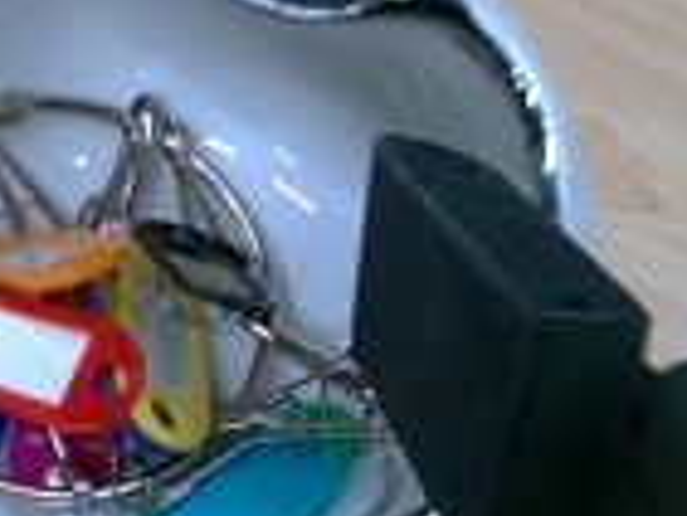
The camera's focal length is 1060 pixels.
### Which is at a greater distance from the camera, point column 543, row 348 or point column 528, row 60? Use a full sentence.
Between point column 543, row 348 and point column 528, row 60, the object deeper in the scene is point column 528, row 60.

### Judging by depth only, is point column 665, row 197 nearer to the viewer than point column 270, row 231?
No

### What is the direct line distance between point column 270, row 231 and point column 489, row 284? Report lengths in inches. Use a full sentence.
A straight line from point column 270, row 231 to point column 489, row 284 would be 5 inches long.

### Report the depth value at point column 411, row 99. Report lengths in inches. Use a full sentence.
Relative to the camera, point column 411, row 99 sits at a depth of 7 inches.

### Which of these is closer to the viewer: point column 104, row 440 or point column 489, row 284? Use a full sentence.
Between point column 104, row 440 and point column 489, row 284, the one that comes first in depth is point column 489, row 284.

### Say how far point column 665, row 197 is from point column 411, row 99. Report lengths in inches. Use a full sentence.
The Euclidean distance from point column 665, row 197 to point column 411, row 99 measures 4 inches.

